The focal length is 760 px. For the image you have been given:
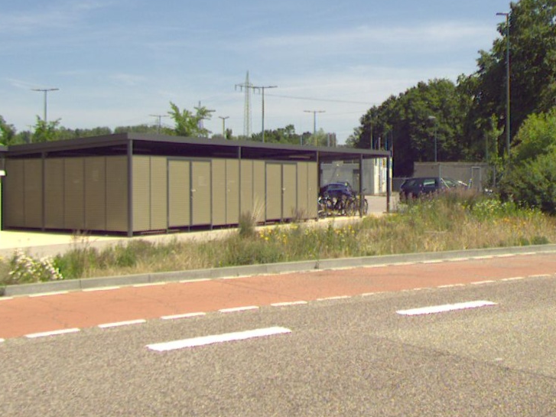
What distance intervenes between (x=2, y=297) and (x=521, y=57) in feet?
159

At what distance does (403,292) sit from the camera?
9.77 metres

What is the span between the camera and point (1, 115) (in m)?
54.6

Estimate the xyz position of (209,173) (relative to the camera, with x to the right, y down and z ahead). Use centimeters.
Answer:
(-215, -109, 2426)

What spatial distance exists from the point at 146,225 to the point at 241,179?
14.9 ft

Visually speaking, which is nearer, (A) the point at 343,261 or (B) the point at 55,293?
(B) the point at 55,293

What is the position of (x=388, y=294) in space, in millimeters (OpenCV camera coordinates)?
(1379, 1041, 9495)

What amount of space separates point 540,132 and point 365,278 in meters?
18.9

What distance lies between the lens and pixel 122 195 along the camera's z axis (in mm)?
21713

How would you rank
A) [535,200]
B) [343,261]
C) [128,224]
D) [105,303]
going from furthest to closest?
[535,200]
[128,224]
[343,261]
[105,303]

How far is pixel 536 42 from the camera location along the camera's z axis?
169 feet

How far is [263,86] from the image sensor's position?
58.1 meters

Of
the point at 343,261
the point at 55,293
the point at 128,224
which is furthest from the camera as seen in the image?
the point at 128,224

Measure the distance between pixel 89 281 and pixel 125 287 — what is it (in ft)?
1.90

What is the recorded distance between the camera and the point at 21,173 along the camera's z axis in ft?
79.8

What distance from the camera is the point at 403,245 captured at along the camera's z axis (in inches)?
588

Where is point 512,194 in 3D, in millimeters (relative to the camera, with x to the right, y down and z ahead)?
(7612, -425, 24199)

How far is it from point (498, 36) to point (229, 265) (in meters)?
45.1

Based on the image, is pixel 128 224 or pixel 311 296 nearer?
pixel 311 296

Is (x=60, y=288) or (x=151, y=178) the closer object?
(x=60, y=288)

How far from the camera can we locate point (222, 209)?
24800 mm

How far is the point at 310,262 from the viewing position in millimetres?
12497

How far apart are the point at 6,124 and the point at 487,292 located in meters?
50.7
